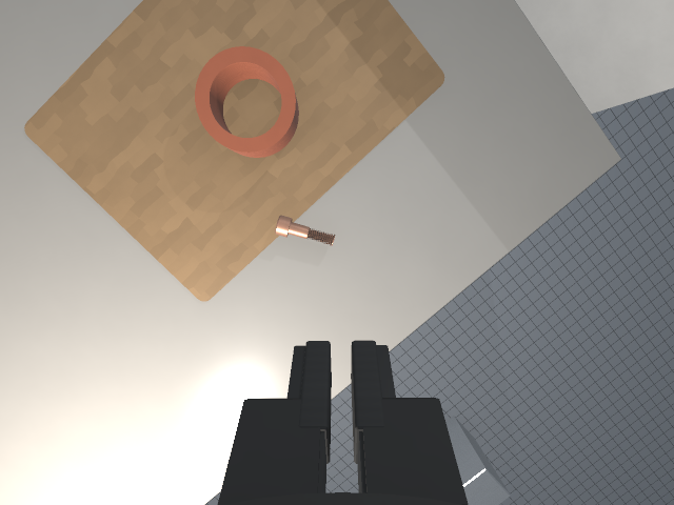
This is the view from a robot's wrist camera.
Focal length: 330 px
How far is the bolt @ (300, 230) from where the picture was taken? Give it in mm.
398 mm
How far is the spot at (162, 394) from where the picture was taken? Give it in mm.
449 mm
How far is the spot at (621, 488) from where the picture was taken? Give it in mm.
1495 mm
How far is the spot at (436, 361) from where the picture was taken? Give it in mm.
1350 mm
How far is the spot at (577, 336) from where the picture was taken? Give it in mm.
1359 mm
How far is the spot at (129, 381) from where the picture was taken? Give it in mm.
444 mm
